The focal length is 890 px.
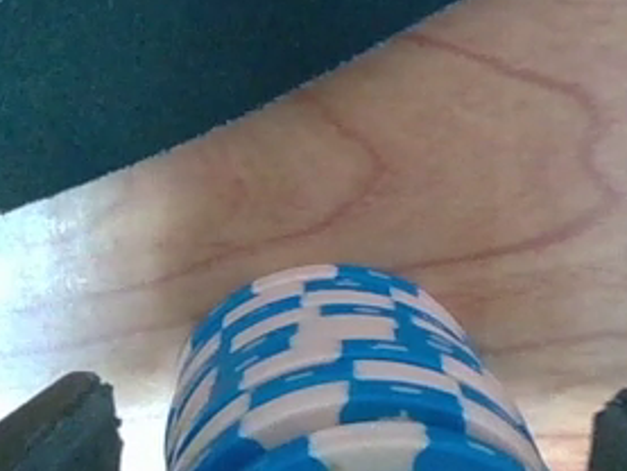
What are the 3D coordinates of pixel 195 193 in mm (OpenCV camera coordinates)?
(-14, -5, 105)

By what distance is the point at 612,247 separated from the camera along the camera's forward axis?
4.25 inches

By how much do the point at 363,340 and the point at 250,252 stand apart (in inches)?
0.89

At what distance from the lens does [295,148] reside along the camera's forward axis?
0.103 meters

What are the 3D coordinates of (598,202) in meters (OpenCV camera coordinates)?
(0.034, -0.004, 0.106)

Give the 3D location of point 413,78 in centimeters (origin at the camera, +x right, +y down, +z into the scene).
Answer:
(1.1, -1.8, 9.9)

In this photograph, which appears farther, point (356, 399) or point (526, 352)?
point (526, 352)

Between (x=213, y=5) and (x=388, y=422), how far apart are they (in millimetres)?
46

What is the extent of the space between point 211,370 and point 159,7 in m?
0.039

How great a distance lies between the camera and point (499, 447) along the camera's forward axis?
0.268ft

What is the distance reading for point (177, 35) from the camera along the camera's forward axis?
0.095 m

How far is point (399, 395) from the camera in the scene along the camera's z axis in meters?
0.083

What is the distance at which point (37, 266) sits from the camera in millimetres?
109

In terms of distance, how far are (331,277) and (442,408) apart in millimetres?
28

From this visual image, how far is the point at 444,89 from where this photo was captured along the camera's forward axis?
100 millimetres

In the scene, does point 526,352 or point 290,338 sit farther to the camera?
point 526,352

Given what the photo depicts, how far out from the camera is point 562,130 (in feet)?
0.334

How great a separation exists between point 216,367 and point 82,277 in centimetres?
2.3

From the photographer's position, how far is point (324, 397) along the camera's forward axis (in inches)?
3.26

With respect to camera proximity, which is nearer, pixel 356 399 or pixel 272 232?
pixel 356 399
